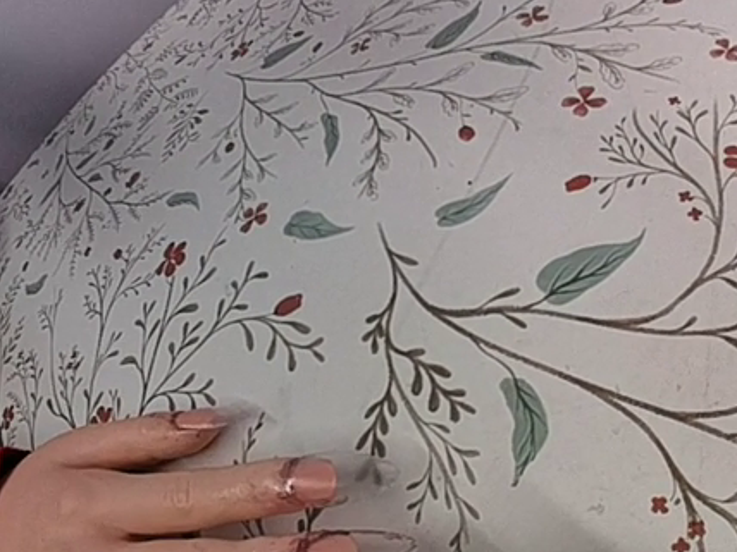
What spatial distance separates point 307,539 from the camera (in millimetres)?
117

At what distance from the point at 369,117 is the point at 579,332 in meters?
0.13

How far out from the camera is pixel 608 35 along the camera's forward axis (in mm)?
191

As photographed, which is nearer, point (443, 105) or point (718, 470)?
point (718, 470)

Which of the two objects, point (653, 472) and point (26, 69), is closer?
point (653, 472)

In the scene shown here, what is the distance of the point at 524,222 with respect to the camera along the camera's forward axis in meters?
0.17

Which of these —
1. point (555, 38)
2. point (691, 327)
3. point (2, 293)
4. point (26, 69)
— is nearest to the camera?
point (691, 327)

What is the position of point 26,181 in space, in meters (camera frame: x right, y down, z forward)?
(-0.300, -0.087, 0.454)

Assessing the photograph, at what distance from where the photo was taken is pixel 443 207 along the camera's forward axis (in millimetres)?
184

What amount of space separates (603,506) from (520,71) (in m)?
0.15

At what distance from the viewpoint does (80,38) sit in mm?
525

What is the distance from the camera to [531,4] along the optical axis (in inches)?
8.82

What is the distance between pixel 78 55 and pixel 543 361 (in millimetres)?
579

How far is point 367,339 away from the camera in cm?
17.0

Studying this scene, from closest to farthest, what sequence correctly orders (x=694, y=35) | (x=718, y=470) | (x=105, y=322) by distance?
1. (x=718, y=470)
2. (x=694, y=35)
3. (x=105, y=322)

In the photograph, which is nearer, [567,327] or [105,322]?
[567,327]

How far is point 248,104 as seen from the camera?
29.3cm

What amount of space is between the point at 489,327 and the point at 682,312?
0.05 m

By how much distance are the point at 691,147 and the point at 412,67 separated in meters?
0.12

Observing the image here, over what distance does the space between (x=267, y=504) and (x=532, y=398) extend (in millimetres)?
69

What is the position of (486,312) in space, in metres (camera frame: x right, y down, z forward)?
(0.032, 0.010, 0.155)

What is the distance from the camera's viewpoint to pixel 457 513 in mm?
129

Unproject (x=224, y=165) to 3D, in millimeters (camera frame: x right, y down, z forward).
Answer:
(-68, -52, 269)
